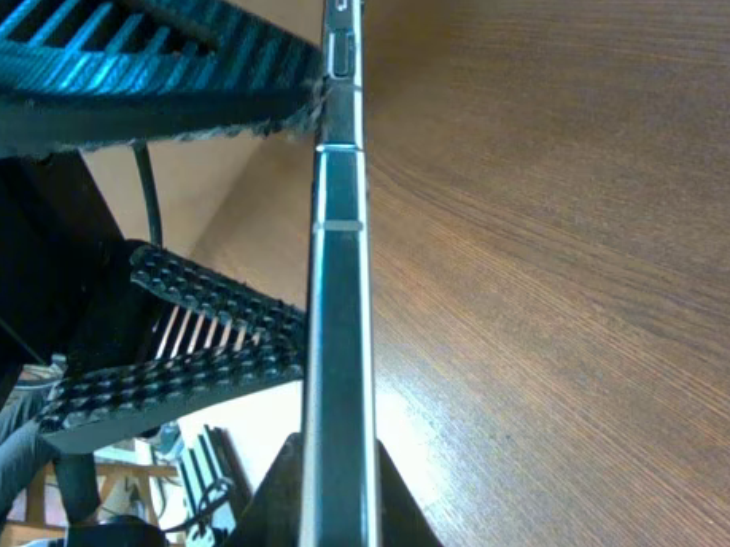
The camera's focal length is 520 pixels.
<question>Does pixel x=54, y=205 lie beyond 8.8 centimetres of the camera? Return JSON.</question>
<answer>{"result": true}</answer>
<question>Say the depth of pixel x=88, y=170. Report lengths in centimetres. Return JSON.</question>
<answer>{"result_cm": 14.5}</answer>
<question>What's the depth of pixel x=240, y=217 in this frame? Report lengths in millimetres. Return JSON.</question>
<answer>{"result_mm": 766}</answer>
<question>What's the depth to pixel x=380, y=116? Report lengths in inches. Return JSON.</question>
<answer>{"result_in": 24.0}</answer>
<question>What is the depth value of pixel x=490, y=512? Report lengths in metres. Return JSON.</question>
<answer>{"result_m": 0.322}</answer>
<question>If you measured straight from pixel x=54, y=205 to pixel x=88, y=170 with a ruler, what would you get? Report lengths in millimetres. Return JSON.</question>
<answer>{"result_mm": 18}</answer>
